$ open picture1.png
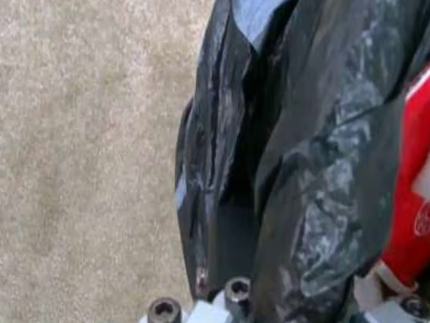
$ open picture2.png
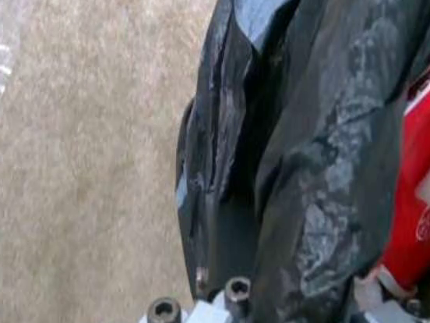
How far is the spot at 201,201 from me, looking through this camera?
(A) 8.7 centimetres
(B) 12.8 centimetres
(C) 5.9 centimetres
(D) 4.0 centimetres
(B) 12.8 centimetres
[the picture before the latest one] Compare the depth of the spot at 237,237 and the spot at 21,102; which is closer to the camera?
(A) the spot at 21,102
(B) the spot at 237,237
(B) the spot at 237,237
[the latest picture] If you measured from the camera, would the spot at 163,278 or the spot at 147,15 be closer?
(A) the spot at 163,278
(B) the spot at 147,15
(A) the spot at 163,278
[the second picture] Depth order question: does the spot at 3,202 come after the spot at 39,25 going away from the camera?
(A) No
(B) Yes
(A) No
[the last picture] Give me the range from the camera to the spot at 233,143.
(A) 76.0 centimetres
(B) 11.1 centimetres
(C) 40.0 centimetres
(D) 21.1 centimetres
(B) 11.1 centimetres
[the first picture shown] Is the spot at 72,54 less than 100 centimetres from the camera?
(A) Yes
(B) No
(A) Yes
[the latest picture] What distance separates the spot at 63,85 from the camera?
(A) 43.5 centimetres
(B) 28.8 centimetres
(A) 43.5 centimetres
